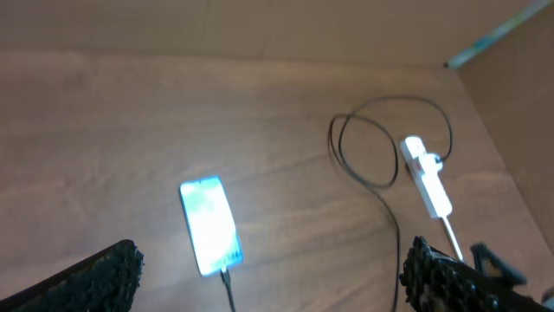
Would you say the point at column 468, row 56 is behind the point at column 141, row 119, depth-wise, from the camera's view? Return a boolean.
true
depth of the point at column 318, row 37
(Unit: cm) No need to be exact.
67 cm
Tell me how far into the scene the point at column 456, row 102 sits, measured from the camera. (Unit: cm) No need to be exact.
92 cm
